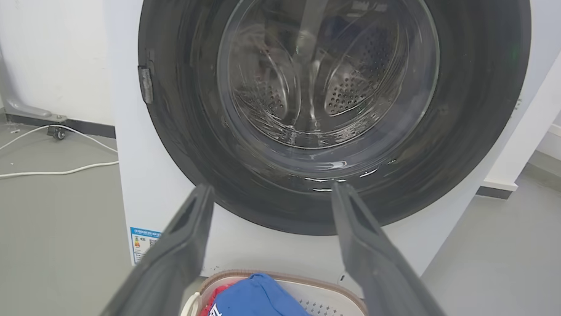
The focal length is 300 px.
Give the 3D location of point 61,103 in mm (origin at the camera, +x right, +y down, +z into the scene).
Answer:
(-795, -196, 1077)

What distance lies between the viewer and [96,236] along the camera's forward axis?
72.4 cm

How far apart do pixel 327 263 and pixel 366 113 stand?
31.1 centimetres

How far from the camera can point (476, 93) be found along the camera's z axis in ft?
1.294

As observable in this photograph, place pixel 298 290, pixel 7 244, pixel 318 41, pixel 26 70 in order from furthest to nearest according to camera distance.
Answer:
pixel 26 70
pixel 7 244
pixel 298 290
pixel 318 41

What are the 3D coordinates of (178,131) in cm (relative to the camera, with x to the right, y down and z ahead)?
(-14.9, -3.9, 43.9)

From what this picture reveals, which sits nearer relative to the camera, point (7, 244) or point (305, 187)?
point (305, 187)

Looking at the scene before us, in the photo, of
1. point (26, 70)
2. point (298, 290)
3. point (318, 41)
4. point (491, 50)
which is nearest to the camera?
point (491, 50)

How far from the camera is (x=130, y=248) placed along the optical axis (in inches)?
23.61

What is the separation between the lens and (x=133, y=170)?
0.509m

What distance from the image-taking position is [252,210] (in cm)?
49.3

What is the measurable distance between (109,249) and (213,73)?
1.734ft

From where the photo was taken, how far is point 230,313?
0.465m

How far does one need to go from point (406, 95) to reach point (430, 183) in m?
0.138

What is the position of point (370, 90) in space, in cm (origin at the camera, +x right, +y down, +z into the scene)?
(13.9, -10.4, 47.4)

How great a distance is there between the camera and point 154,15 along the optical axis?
0.366m

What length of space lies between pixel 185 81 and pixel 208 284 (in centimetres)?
32.6

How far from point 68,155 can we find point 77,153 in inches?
1.03

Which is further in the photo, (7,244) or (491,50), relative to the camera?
(7,244)

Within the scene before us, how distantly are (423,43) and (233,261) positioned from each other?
50.7cm

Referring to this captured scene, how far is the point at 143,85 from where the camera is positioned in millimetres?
402

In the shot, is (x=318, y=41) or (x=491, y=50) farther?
(x=318, y=41)

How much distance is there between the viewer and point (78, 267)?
64.2 cm
